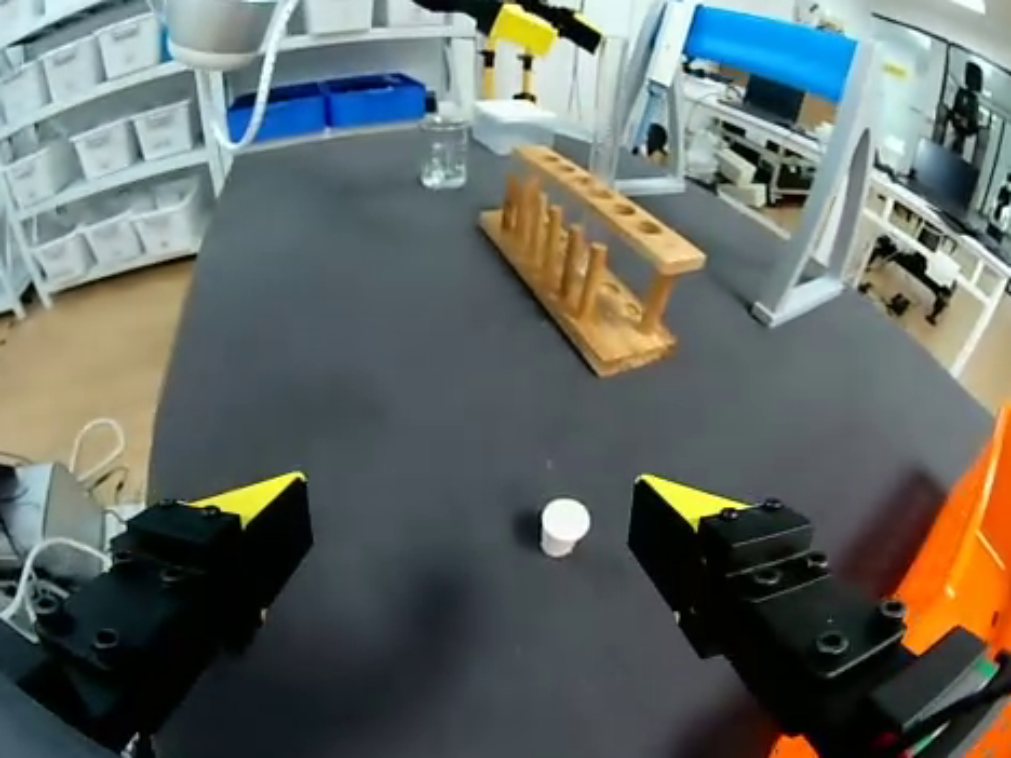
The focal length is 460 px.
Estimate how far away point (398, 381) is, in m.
0.287
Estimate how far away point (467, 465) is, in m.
0.236
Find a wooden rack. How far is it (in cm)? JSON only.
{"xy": [616, 329], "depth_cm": 31.5}
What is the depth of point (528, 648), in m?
0.154
